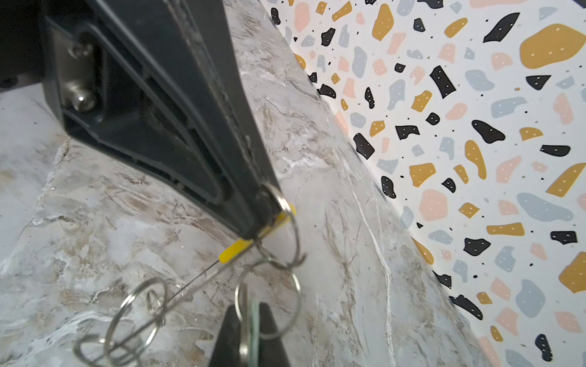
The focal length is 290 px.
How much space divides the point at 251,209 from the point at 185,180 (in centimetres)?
2.3

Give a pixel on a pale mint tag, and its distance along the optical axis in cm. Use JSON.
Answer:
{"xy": [254, 335], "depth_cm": 8.1}

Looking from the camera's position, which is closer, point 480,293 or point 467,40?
point 467,40

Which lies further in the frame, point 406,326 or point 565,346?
point 565,346

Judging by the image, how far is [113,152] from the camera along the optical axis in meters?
0.089

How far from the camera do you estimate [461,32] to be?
0.523 meters

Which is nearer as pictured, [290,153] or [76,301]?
[76,301]

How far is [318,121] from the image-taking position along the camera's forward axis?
0.633 metres

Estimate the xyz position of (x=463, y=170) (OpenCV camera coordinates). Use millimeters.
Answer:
(307, -26, 583)

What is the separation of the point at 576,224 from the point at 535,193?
2.33 inches

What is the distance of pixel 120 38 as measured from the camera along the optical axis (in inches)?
2.20

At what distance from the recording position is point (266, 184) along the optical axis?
0.077 meters

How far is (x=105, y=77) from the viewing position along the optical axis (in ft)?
0.243

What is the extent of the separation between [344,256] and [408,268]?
0.515 feet

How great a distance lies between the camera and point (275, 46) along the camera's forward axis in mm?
672

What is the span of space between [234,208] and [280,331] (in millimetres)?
331

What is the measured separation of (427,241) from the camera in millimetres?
657

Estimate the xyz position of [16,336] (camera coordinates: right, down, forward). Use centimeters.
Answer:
(-23.6, 12.3, 22.0)
